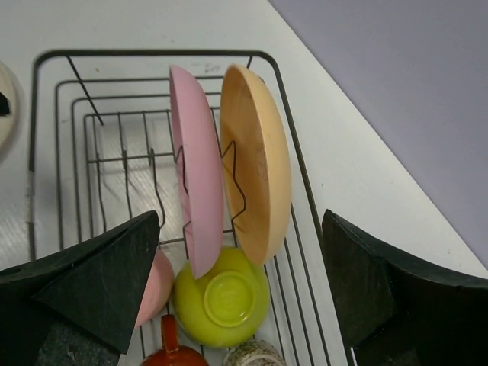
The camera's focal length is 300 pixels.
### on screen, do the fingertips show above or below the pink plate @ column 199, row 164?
Below.

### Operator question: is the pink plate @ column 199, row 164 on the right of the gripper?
No.

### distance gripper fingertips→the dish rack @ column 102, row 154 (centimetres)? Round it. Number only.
30

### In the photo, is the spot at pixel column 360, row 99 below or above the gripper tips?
Above.

